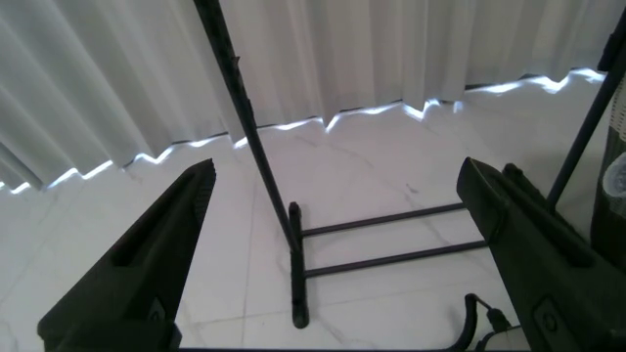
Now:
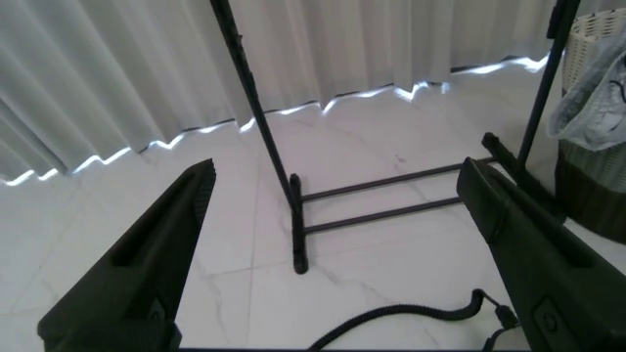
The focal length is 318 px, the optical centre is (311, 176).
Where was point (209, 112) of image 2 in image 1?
[201, 125]
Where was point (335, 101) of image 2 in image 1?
[338, 117]
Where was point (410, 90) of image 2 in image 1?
[421, 108]
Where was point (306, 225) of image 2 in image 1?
[307, 267]
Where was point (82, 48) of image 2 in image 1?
[58, 53]
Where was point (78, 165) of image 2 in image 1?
[54, 179]
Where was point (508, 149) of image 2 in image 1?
[534, 185]
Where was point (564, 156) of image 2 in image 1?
[608, 206]
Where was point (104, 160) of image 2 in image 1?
[83, 175]
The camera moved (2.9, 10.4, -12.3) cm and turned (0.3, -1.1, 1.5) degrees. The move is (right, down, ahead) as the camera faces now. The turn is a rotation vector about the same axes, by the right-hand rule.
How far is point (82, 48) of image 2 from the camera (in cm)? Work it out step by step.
Match in image 1: (58, 53)
Lens distortion: small
With the camera's turn undone = (58, 53) rotated by (-0.3, 1.1, -1.5) degrees = (65, 63)
Parallax in x = 65 - 82 = -17 px
Pixels from centre = 65 - 311 = -246 px
Depth = (focal length × move right - pixels from centre × move ahead) / parallax = (318 × 2.9 - (-246) × (-12.3)) / (-17) = (922.2 - 3025.8) / (-17) = -2103.6 / (-17) = 123.7 cm
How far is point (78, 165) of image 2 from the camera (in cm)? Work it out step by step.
Match in image 1: (54, 179)
Lens distortion: small
With the camera's turn undone = (54, 179) rotated by (-0.3, 1.1, -1.5) degrees = (64, 187)
Parallax in y = 187 - 165 = 22 px
Pixels from centre = 187 - 176 = 11 px
Depth = (focal length × move down - pixels from centre × move ahead) / parallax = (318 × 10.4 - 11 × (-12.3)) / 22 = (3307.2 - (-135.3)) / 22 = 3442.5 / 22 = 156.5 cm
